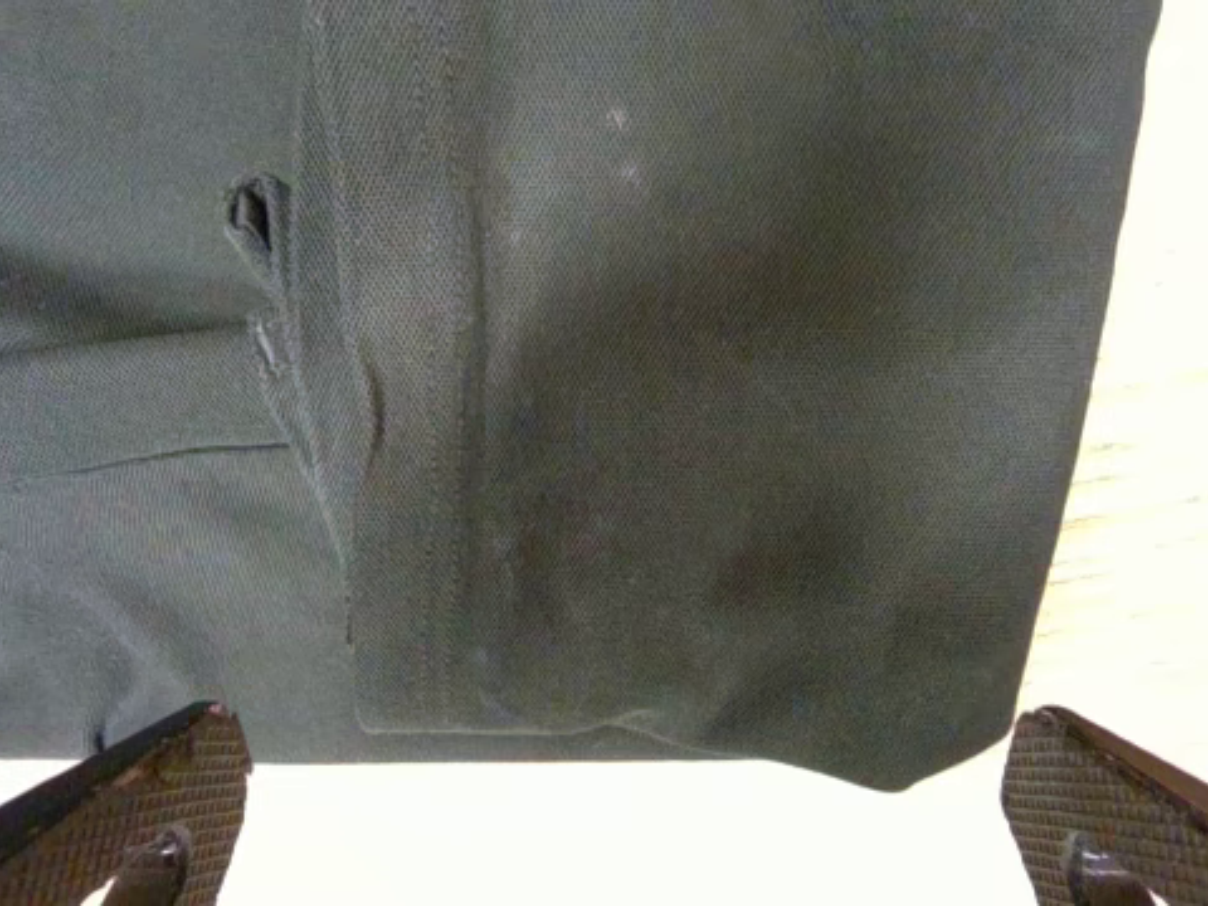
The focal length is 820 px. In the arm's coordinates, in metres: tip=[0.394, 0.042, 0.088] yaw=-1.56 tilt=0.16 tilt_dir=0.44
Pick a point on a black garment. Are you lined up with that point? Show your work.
Black garment: pixel (617, 502)
Where the gripper would land: (651, 511)
Error right in the image ≈ -0.007 m
Error up in the image ≈ 0.002 m
Image right, in the arm's axes = (cos(yaw), sin(yaw)) = (cos(-1.56), sin(-1.56)) = (0.011, -1.000)
Image up, in the arm's axes = (-sin(yaw), cos(yaw)) = (1.000, 0.011)
Move = error right · image right + error up · image up = -0.007 · (0.011, -1.000) + 0.002 · (1.000, 0.011) = (0.002, 0.007) m
Goal = tip + move = (0.394, 0.042) + (0.002, 0.007) = (0.396, 0.049) m
Distance to move = √(0.002² + 0.007²) = 0.007 m
Lined up (within 0.02 m)? 0.007 < 0.02, so yes
